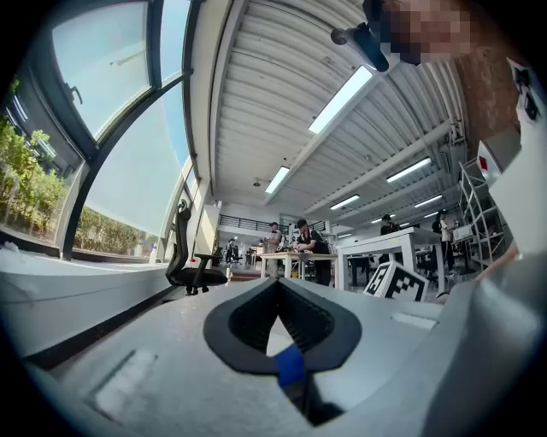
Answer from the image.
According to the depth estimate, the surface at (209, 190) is 3.52m from the camera.
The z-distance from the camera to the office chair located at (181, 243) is 0.97m.
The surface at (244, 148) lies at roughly 2.57m from the camera.
